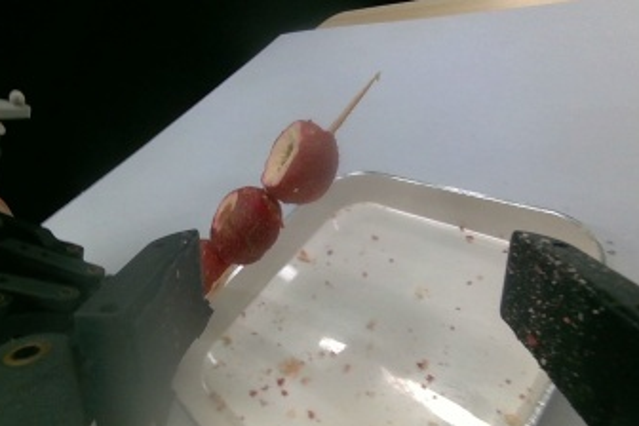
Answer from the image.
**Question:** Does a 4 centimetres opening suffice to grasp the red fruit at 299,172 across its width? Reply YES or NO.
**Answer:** YES

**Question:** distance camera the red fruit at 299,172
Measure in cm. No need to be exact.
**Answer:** about 14 centimetres

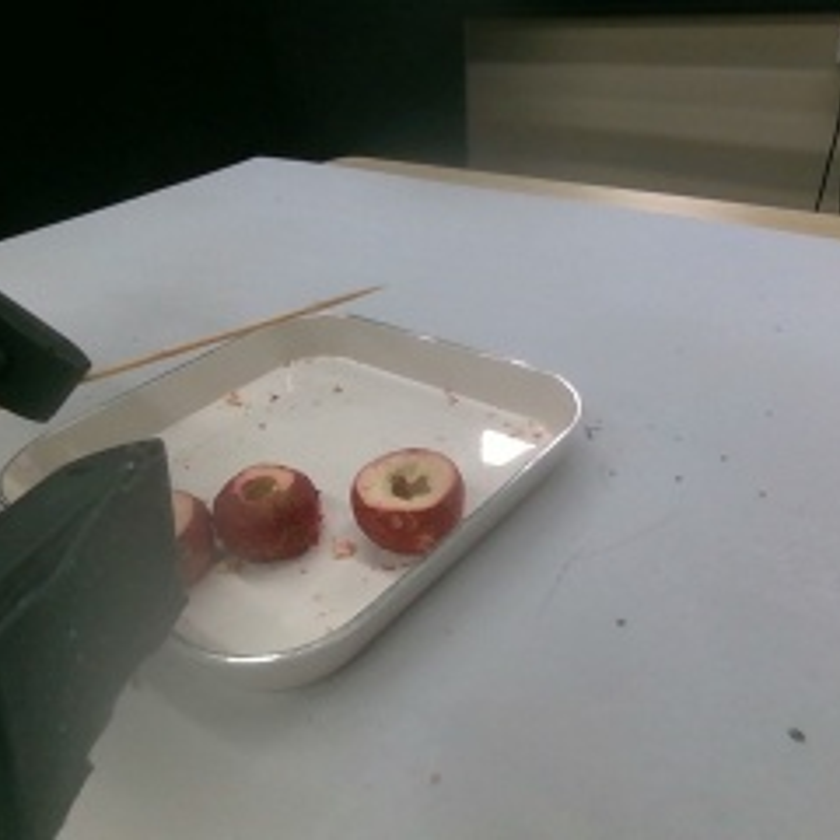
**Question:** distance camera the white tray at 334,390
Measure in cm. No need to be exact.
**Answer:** about 30 centimetres

